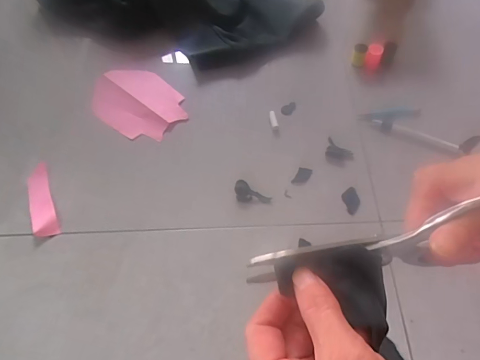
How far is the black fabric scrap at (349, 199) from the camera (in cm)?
48.1
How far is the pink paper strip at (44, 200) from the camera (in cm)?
46.6
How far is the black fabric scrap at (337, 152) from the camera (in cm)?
51.8
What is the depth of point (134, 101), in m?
0.545
